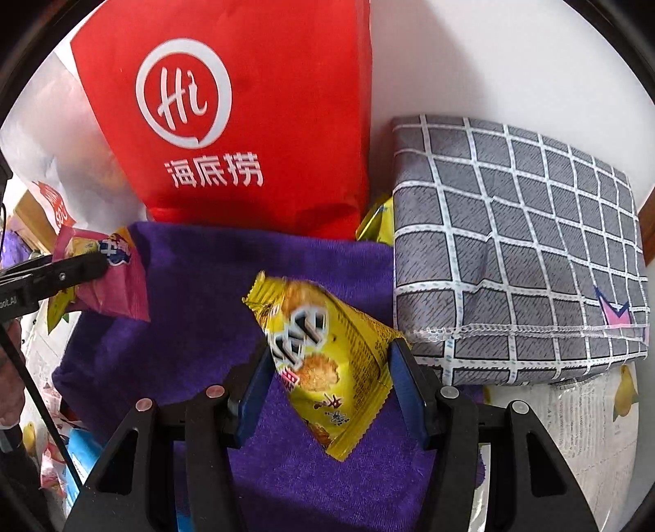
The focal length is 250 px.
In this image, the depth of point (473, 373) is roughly 4 inches.
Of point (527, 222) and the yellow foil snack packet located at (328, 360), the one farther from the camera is point (527, 222).
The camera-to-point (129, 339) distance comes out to 7 inches.
